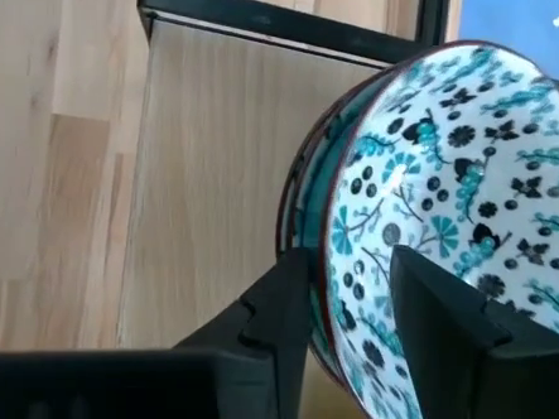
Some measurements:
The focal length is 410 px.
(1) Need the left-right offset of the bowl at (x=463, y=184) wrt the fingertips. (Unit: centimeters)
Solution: Right: 4.7 centimeters
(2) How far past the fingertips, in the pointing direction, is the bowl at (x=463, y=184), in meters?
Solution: Around 0.054 meters
